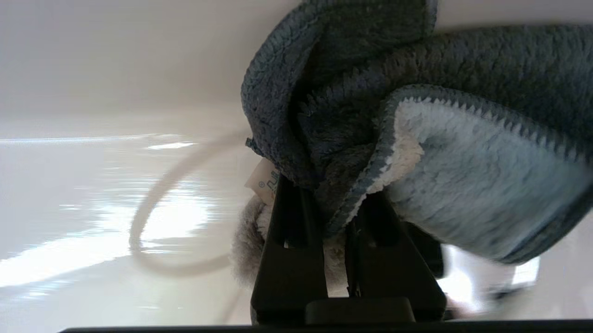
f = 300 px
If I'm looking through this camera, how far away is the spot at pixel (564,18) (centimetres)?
Around 10.2 cm
